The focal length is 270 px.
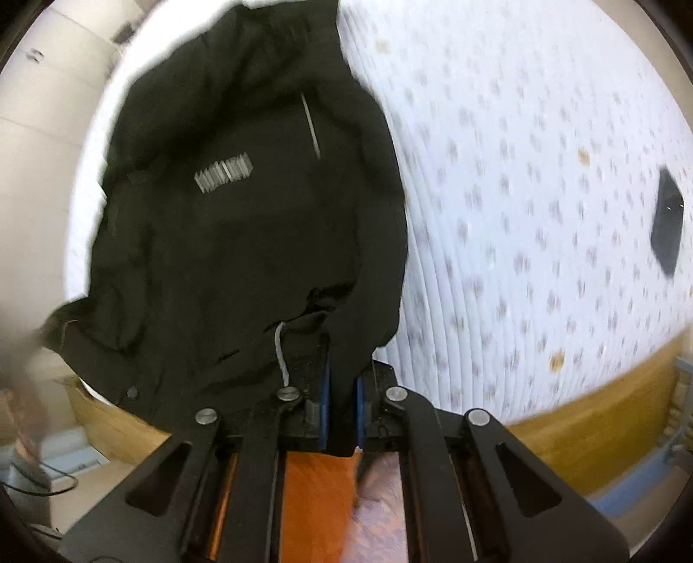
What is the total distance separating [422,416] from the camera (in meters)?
0.067

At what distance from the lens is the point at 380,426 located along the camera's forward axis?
0.227ft

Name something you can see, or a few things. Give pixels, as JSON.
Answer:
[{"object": "white drawcord", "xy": [279, 351]}]

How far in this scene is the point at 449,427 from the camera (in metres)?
0.064

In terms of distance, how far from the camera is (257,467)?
4.8 cm
